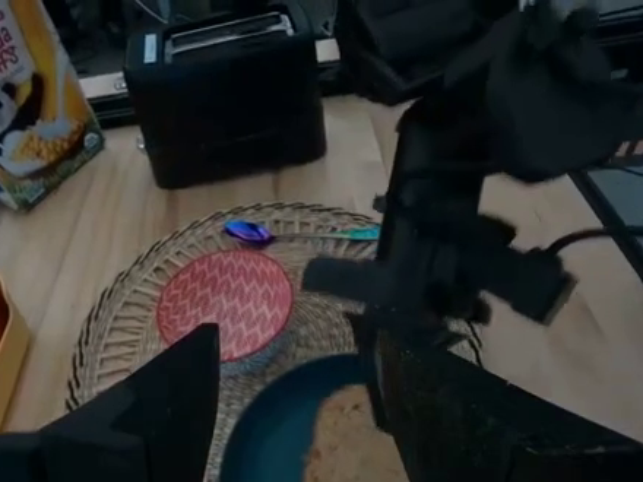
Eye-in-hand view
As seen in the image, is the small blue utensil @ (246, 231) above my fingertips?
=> yes
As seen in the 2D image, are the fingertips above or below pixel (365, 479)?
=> above
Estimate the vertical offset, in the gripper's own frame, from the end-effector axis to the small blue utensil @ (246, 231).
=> down by 8.5 centimeters
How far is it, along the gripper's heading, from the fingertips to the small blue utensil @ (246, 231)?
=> 40.6 centimeters
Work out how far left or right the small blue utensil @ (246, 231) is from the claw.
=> left by 3.0 centimeters
